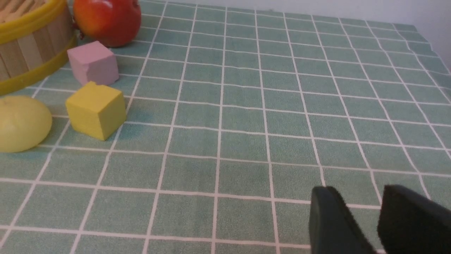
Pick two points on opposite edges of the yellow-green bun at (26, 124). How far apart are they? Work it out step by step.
Real size ≈ 4.8 cm
Opposite edges: (26, 96), (26, 150)
Size in the image = 150 - 96 = 54 px
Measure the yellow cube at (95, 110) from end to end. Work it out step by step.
Real size ≈ 4.8 cm
Opposite edges: (87, 134), (104, 85)
Size in the image = sqrt((104 - 87)^2 + (134 - 85)^2) = 52 px
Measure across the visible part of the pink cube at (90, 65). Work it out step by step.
Real size ≈ 4.8 cm
Opposite edges: (72, 71), (115, 59)
Size in the image = sqrt((115 - 72)^2 + (71 - 59)^2) = 45 px
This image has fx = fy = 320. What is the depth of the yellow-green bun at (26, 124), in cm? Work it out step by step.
Depth = focal length * real size / size in the image = 320 * 4.8 / 54 = 28.4 cm
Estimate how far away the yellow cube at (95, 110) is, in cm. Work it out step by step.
Depth = focal length * real size / size in the image = 320 * 4.8 / 52 = 29.5 cm
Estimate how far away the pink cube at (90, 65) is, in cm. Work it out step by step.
Depth = focal length * real size / size in the image = 320 * 4.8 / 45 = 34.1 cm
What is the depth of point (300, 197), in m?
0.27
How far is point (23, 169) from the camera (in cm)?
26.6
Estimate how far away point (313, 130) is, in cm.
33.7
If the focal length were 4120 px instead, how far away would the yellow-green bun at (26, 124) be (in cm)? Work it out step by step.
Depth = focal length * real size / size in the image = 4120 * 4.8 / 54 = 366.2 cm
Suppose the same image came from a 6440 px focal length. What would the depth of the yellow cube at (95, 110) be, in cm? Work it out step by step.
Depth = focal length * real size / size in the image = 6440 * 4.8 / 52 = 594.5 cm
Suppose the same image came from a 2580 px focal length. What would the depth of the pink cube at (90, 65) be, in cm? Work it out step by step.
Depth = focal length * real size / size in the image = 2580 * 4.8 / 45 = 275.2 cm
